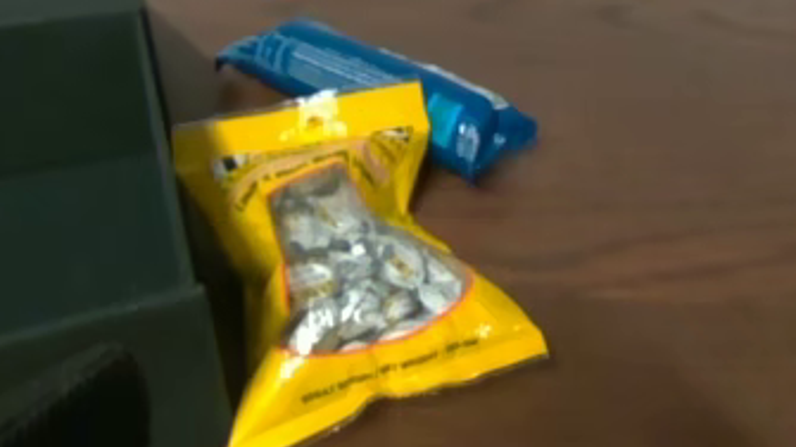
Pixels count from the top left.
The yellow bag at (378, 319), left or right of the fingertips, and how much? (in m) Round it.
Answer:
left by 0.05 meters
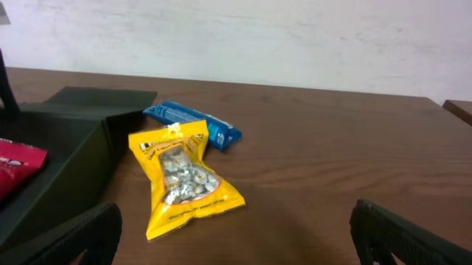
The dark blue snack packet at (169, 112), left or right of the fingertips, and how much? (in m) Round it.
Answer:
left by 0.11 meters
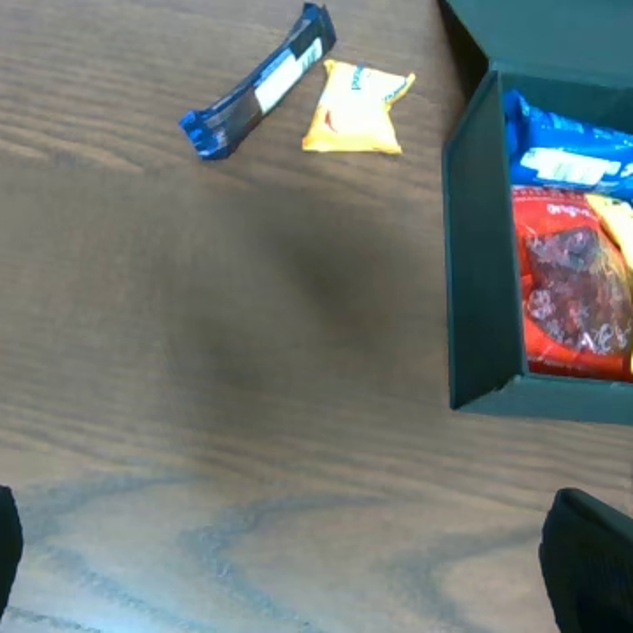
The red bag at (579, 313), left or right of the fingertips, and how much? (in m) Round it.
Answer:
right by 0.17 meters
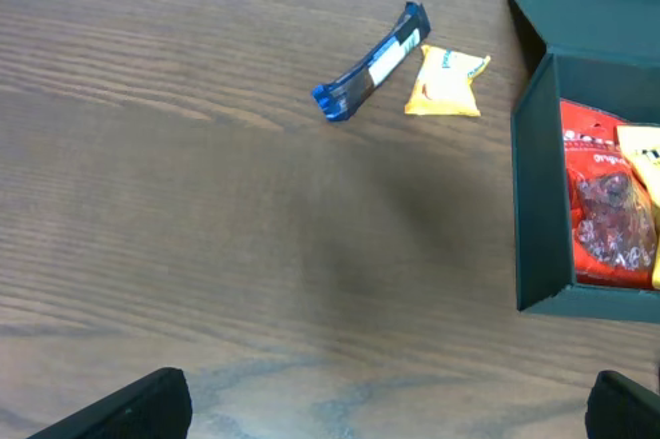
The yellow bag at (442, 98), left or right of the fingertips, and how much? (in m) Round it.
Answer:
right by 0.05 meters
